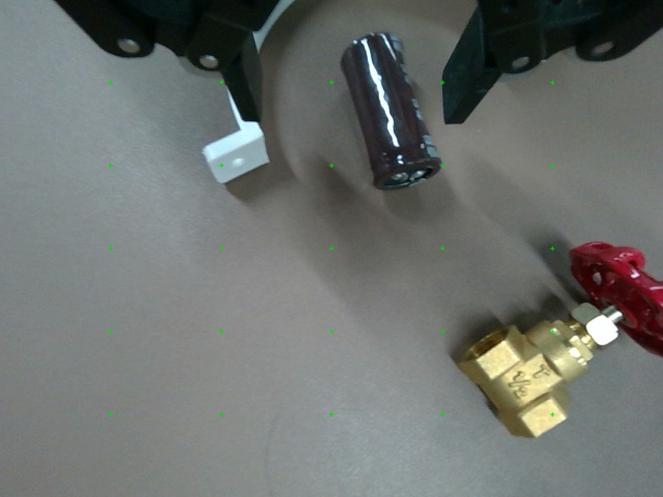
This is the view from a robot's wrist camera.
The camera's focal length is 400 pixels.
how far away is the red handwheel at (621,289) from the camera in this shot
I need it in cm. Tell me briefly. Somewhere near 13.9 centimeters.
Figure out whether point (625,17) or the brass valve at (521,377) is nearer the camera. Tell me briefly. Point (625,17) is nearer the lens.
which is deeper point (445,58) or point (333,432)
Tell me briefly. Probably point (445,58).
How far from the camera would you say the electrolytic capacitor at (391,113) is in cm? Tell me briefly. I'd estimate 16.0 centimeters.
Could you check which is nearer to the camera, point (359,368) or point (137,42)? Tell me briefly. Point (137,42) is closer to the camera.
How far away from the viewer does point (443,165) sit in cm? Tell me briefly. Maybe 18.5 centimeters.
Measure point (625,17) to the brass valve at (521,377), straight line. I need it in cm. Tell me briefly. roughly 11.1 centimeters
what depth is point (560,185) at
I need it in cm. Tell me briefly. Roughly 18.2 centimeters.
